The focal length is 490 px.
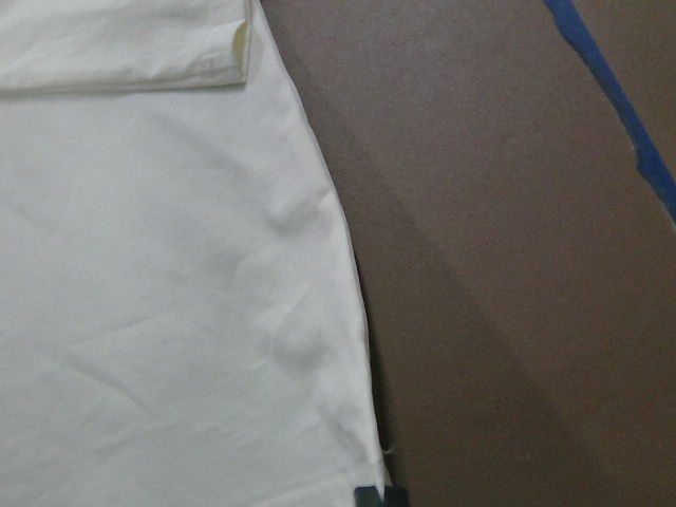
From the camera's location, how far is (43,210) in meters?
0.25

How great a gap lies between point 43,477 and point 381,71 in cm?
24.6

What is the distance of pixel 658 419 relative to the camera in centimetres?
17.6

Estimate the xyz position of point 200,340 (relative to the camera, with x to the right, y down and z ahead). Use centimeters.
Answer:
(-6.3, 4.0, 22.1)

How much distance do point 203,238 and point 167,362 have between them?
0.06 meters

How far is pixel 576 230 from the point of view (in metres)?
0.19

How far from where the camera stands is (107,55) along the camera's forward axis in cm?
25.7

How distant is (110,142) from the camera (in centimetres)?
24.8

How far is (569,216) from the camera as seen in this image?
194 millimetres

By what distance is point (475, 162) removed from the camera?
8.08 inches

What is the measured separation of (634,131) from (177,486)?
241 mm

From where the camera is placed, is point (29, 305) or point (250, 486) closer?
point (250, 486)

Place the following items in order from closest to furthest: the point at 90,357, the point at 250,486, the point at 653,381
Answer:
the point at 653,381 → the point at 250,486 → the point at 90,357

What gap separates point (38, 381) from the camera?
0.777 ft

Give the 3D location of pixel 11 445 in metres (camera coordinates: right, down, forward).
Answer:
(-0.159, 0.093, 0.235)

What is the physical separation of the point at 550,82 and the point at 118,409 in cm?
23.9

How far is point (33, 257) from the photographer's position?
248mm

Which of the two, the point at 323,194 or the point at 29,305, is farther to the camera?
the point at 29,305

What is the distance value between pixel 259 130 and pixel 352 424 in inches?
5.39

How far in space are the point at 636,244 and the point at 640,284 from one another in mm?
15

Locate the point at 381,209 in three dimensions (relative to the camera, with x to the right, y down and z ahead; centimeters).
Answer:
(1.8, -1.8, 21.1)

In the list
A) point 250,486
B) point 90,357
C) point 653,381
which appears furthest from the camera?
point 90,357

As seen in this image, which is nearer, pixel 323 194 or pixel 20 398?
pixel 323 194
